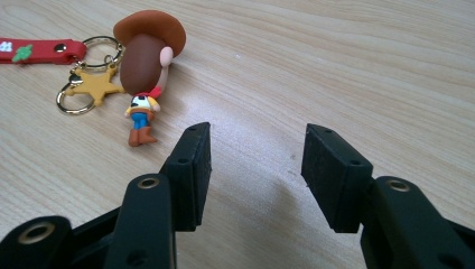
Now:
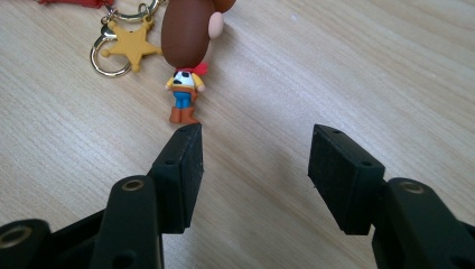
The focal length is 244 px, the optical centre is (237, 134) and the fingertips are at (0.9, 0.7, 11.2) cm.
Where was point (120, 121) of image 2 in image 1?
[80, 151]
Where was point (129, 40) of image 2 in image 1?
[93, 82]
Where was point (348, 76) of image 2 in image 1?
[291, 92]
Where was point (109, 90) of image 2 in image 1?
[71, 125]
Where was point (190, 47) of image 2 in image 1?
[144, 74]
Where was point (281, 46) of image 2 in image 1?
[229, 76]
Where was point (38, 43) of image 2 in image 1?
[8, 94]
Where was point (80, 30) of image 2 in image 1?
[50, 82]
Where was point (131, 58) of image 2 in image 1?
[94, 95]
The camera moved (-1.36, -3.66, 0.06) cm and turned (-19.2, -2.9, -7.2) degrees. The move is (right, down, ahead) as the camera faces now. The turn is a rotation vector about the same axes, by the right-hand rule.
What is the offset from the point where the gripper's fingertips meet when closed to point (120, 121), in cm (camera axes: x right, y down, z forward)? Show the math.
In image 1: (80, 151)
Lens distortion: small
Without the rotation = (80, 151) rotated by (19.2, 2.9, 7.2) degrees = (94, 49)
Parallax in y = 49 - 121 = -72 px
Pixels from centre = 49 - 134 = -85 px
Depth = (focal length · move down - pixels from centre · move ahead) / parallax = (244 · (-3.66) - (-85) · 0.06) / (-72) = (-893.04 - (-5.1)) / (-72) = -887.94 / (-72) = 12.3 cm
Right of the camera = (x - centre x) · depth / focal length = (120 - 237) · 12.3 / 244 = -5.9 cm
Down from the camera = (y - centre y) · depth / focal length = (121 - 134) · 12.3 / 244 = -0.7 cm
From the fingertips = (right, down, depth) - fingertips = (-5.9, -0.7, 12.3) - (0.9, 0.7, 11.2) = (-6.8, -1.4, 1.1) cm
Is that point where the fingertips would close? no
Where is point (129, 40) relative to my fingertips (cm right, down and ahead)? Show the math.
In image 1: (93, 82)
Lens distortion: small
Without the rotation = (93, 82) rotated by (19.2, 2.9, 7.2) degrees = (103, -31)
Parallax in y = -31 - 40 = -71 px
Pixels from centre = -31 - 134 = -165 px
Depth = (focal length · move down - pixels from centre · move ahead) / parallax = (244 · (-3.66) - (-165) · 0.06) / (-71) = (-893.04 - (-9.9)) / (-71) = -883.14 / (-71) = 12.4 cm
Right of the camera = (x - centre x) · depth / focal length = (129 - 237) · 12.4 / 244 = -5.5 cm
Down from the camera = (y - centre y) · depth / focal length = (40 - 134) · 12.4 / 244 = -4.8 cm
From the fingertips = (right, down, depth) - fingertips = (-5.5, -4.8, 12.4) - (0.9, 0.7, 11.2) = (-6.4, -5.5, 1.2) cm
Is that point where the fingertips would close? no
